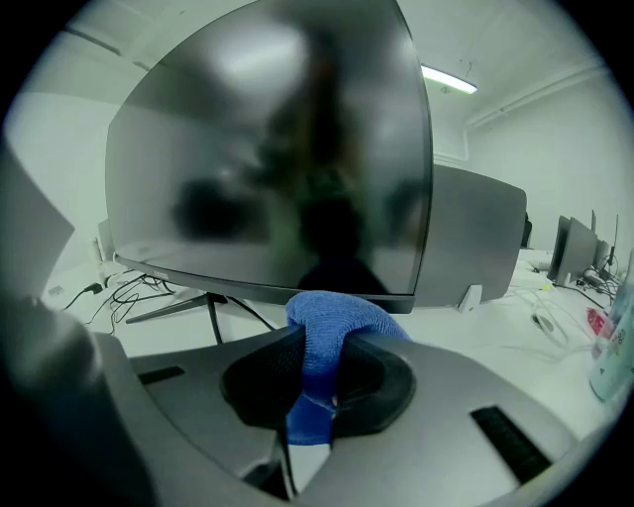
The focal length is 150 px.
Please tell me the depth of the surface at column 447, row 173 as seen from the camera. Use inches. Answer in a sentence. From where the picture was taken, the surface at column 447, row 173 is about 6.5 in away.
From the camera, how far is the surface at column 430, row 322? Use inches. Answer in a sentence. Along the camera's viewing axis, the surface at column 430, row 322 is 8.0 in out.
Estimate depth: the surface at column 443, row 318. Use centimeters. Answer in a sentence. The depth of the surface at column 443, row 318 is 20.5 cm.
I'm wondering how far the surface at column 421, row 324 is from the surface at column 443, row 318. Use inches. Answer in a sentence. distance from the surface at column 443, row 318 to the surface at column 421, row 324 is roughly 2.0 in
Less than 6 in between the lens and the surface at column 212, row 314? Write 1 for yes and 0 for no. 0
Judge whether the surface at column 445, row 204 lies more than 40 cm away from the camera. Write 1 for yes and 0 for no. 0
